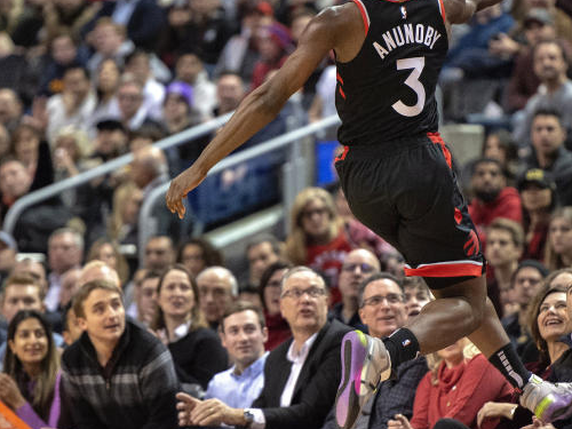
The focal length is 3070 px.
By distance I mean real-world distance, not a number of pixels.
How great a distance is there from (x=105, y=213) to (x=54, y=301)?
97.4 inches

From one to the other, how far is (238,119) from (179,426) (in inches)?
237

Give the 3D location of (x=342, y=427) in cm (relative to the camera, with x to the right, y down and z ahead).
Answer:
(22, 83, 1194)

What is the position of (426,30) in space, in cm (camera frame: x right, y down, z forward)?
(56, -73, 1223)

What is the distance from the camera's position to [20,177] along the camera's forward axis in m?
26.8

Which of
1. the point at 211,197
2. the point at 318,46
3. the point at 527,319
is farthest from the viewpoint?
the point at 211,197

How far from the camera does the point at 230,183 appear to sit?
2527 centimetres

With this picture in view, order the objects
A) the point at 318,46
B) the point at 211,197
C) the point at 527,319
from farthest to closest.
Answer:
1. the point at 211,197
2. the point at 527,319
3. the point at 318,46

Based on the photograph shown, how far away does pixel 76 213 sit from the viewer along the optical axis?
2628cm

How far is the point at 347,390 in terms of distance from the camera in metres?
12.0

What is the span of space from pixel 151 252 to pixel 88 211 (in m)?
3.60

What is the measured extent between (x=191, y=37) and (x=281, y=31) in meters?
2.02

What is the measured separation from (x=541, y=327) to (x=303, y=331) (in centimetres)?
193

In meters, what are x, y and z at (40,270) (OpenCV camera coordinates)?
(-1.78, 0.41, 22.34)

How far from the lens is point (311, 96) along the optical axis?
28.2m

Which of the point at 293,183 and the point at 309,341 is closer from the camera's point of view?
the point at 309,341

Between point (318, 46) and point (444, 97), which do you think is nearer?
point (318, 46)

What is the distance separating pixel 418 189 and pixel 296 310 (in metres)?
5.13

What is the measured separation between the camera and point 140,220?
952 inches

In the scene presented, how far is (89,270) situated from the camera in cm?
1962

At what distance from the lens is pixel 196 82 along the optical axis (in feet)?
94.9

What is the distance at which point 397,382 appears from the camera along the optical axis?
1664 cm

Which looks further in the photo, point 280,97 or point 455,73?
point 455,73
